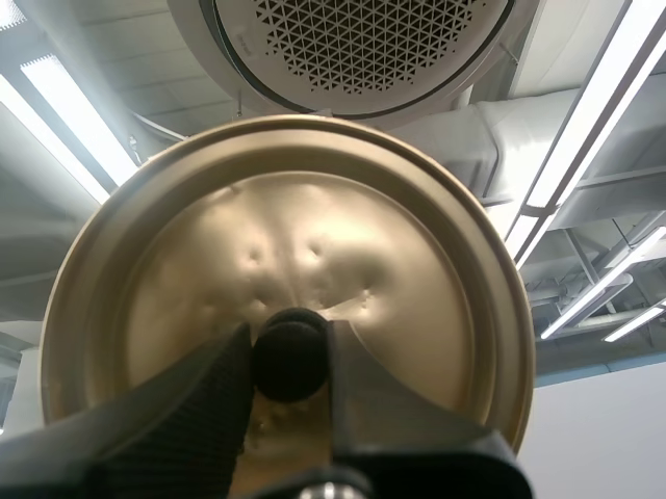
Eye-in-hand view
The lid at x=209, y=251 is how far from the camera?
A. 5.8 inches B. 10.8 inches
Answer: A.
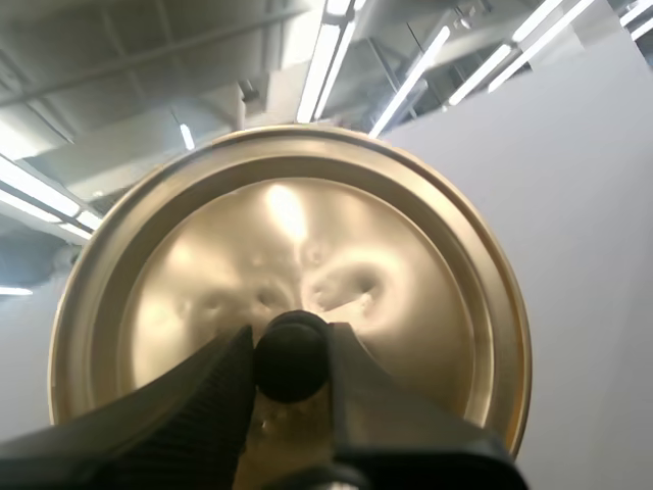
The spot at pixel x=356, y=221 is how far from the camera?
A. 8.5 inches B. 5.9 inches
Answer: B.
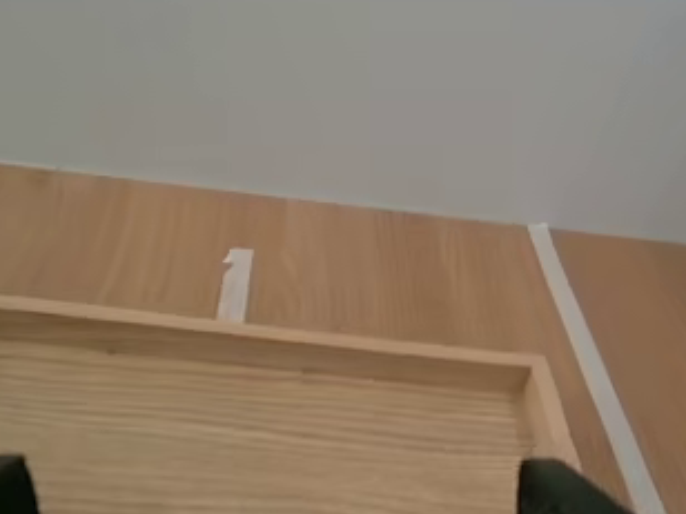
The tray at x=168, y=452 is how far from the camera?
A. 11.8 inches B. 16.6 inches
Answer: A.
